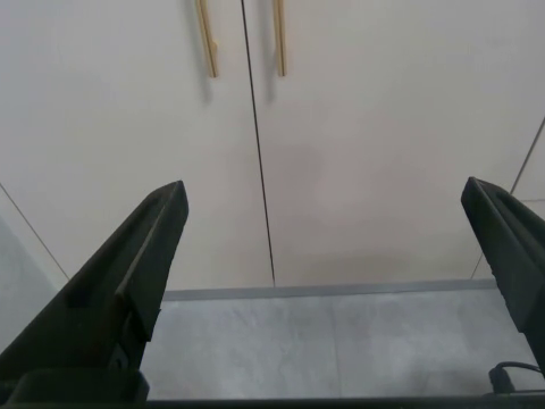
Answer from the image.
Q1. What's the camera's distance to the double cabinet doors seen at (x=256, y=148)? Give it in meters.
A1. 0.538 meters

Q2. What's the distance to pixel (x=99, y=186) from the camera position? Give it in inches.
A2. 23.4 inches

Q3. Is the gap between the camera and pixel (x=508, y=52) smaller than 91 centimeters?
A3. yes

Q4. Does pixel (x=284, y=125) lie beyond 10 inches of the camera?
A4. yes

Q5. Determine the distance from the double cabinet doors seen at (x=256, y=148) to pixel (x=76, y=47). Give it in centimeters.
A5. 24.7 centimeters

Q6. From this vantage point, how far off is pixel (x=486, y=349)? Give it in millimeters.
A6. 729 millimeters

